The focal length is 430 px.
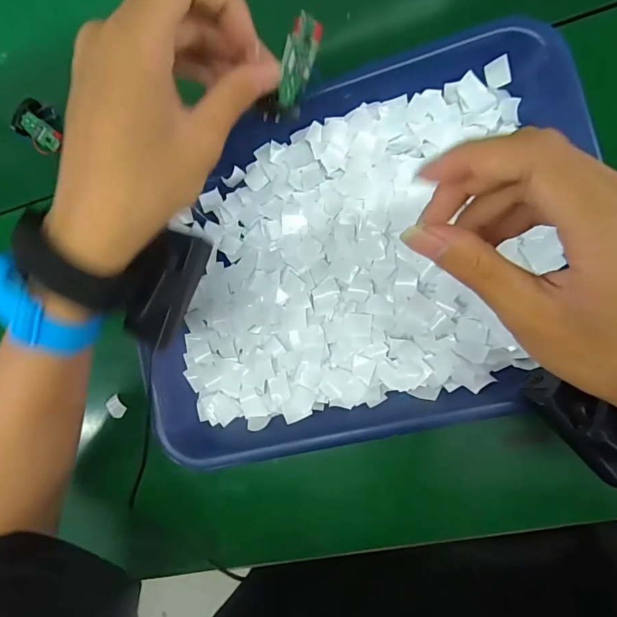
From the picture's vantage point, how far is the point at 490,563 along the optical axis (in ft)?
0.973

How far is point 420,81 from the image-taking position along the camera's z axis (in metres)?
0.303

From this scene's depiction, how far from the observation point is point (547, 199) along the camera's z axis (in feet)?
0.481

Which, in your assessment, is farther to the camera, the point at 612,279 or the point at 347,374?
the point at 347,374

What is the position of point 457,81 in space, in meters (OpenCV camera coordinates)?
(0.106, -0.161, 0.302)

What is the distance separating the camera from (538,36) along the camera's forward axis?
26.8 centimetres

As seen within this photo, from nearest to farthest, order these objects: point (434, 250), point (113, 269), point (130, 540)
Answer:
point (434, 250)
point (113, 269)
point (130, 540)

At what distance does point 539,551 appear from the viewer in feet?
0.942

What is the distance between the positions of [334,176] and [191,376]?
189 millimetres

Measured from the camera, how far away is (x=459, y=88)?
0.304 meters

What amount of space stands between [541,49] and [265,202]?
208 mm

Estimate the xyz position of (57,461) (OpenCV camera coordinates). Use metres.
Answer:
(-0.165, 0.101, 0.280)

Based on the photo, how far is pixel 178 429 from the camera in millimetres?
324

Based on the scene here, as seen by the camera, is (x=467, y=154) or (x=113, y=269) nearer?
(x=467, y=154)

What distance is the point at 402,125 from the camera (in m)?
0.306

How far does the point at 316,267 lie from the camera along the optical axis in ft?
1.044

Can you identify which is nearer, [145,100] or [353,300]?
[145,100]

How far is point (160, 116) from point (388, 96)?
0.609 ft

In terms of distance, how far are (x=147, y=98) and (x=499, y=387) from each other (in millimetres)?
257

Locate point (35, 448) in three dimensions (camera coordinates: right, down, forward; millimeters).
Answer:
(-167, 86, 260)

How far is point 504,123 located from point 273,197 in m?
0.174

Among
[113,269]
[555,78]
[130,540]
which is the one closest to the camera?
[113,269]

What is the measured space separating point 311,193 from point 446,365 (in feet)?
0.524
